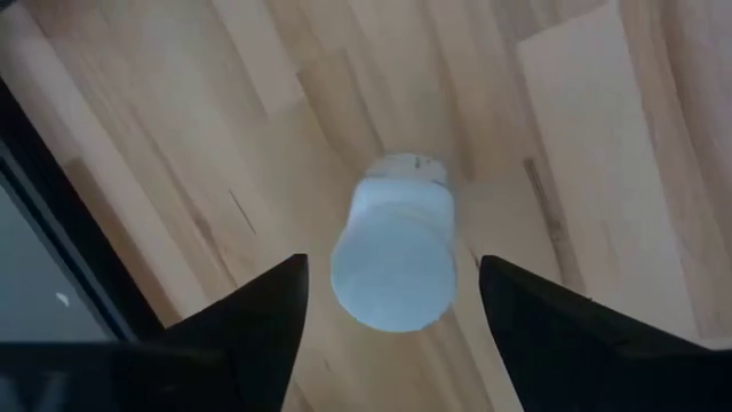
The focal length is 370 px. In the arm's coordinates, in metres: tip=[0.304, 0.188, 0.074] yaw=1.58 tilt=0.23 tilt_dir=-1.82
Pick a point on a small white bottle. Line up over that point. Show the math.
Small white bottle: pixel (395, 258)
Where the gripper would land: (406, 259)
Error right in the picture ≈ -0.004 m
Error up in the picture ≈ 0.000 m
Picture right, in the arm's axes = (cos(yaw), sin(yaw)) = (cos(1.58), sin(1.58)) = (-0.009, 1.000)
Picture up, in the arm's axes = (-sin(yaw), cos(yaw)) = (-1.000, -0.009)
Move = error right × picture right + error up × picture up = -0.004 × (-0.009, 1.000) + 0.000 × (-1.000, -0.009) = (0.000, -0.004) m
Goal = tip + move = (0.304, 0.188) + (0.000, -0.004) = (0.304, 0.184) m
Length of the move = √(0.000² + (-0.004)²) = 0.004 m
Lined up before the move (within 0.02 m)? 0.004 < 0.02, so yes
